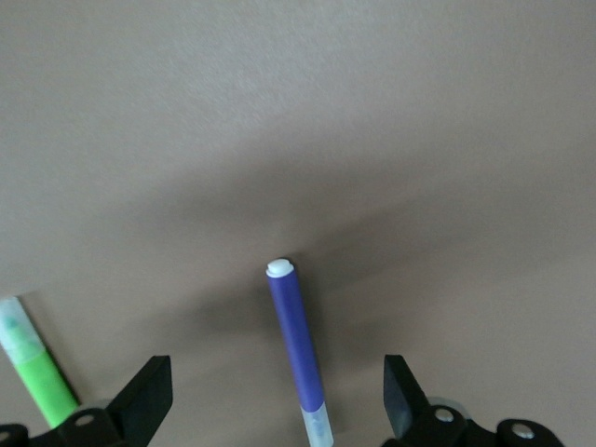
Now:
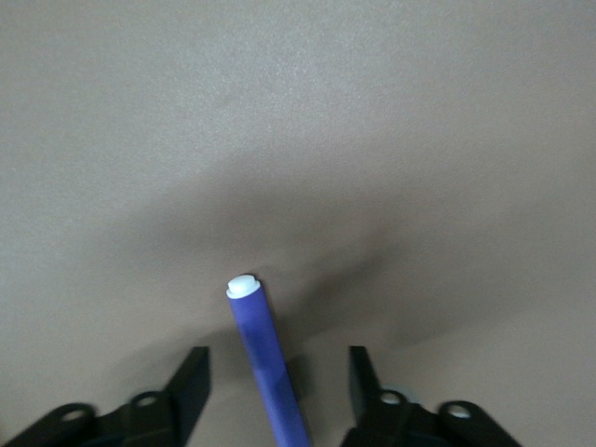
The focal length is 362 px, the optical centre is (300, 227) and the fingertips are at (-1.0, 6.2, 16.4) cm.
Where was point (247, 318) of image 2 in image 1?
[281, 294]
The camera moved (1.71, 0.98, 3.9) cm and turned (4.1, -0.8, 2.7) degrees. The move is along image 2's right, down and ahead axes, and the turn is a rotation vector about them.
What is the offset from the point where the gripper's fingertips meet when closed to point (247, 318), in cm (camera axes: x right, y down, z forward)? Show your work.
Same point in image 1: (281, 294)
Lens distortion: small
Without the rotation = (281, 294) rotated by (-4.1, 0.8, -2.7) degrees = (290, 322)
Shift in x = 290 - 247 = 43 px
Pixels from centre = 290 - 300 = -10 px
Depth = (focal length × move right - pixels from centre × move ahead) / shift = (362 × 1.71 - (-10) × 3.9) / 43 = (619.02 - (-39)) / 43 = 658.02 / 43 = 15.3 cm
Right of the camera = (x - centre x) × depth / focal length = (247 - 300) × 15.3 / 362 = -2.2 cm
Down from the camera = (y - centre y) × depth / focal length = (318 - 227) × 15.3 / 362 = 3.8 cm
Offset = (right, down, depth) - fingertips = (-2.2, 3.8, 15.3) - (-1.0, 6.2, 16.4) = (-1.2, -2.4, -1.1) cm
Would closing now pinch that exact spot? no
